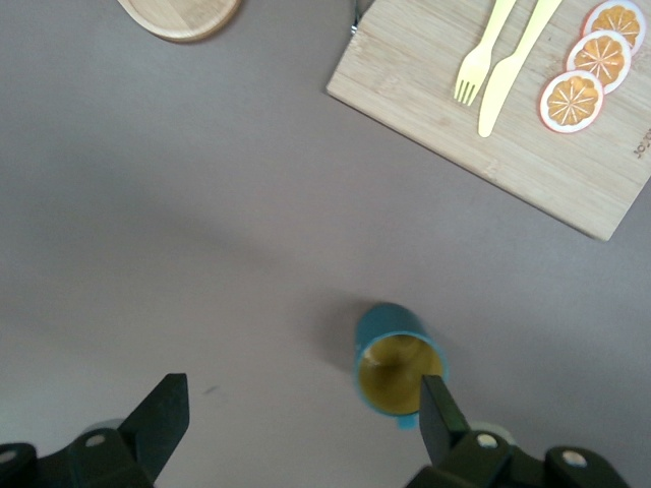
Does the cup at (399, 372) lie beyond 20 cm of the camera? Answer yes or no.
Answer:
Yes
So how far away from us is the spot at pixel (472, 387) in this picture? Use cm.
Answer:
Approx. 44 cm
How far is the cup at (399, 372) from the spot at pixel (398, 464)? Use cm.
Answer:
Approx. 13 cm
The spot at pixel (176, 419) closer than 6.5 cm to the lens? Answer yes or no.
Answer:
No
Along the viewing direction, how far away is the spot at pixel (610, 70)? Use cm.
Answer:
Approx. 38 cm
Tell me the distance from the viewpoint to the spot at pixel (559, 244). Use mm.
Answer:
Approx. 417 mm
